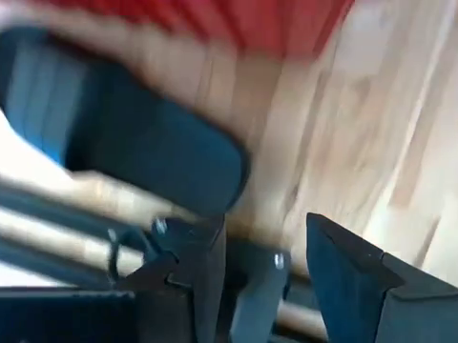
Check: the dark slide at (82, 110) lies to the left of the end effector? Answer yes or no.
yes

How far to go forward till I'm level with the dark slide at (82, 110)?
The gripper's remaining advance to be level with the dark slide at (82, 110) is 0.163 m.

